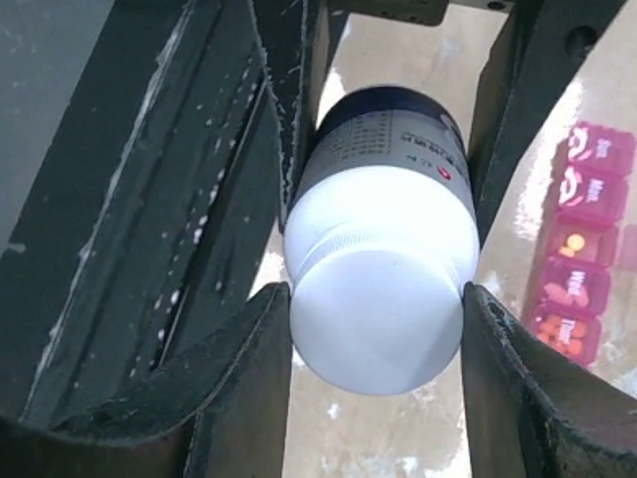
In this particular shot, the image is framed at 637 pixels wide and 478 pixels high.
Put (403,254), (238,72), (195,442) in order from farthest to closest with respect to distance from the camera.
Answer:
1. (238,72)
2. (403,254)
3. (195,442)

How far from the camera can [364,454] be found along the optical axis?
0.38 meters

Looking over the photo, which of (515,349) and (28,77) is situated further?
(28,77)

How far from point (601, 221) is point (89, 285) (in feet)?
1.02

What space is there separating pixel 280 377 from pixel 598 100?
35.2 cm

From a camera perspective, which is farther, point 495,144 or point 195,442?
point 495,144

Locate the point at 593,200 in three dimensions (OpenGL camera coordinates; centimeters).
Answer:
(16.3, 2.3, -36.8)

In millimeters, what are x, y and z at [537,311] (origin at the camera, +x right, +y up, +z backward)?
(129, -43, -370)

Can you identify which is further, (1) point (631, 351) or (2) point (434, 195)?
(1) point (631, 351)

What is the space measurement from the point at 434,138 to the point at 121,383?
0.957ft

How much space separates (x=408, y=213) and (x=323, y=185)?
0.075 feet

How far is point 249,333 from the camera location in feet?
0.37

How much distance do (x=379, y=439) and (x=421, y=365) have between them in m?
0.25

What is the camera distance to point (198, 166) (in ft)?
1.36

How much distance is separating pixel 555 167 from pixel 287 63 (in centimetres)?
27.5

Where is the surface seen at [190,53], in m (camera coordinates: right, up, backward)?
(-0.082, 0.121, -0.426)

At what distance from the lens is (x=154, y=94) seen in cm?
42.3

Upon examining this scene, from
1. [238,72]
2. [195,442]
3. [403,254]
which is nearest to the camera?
[195,442]

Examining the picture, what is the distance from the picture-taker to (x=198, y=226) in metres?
0.41

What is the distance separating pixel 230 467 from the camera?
0.09 meters

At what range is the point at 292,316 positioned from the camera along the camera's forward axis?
0.14 m

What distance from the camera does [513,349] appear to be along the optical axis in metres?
0.10

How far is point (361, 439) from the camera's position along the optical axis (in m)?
0.38
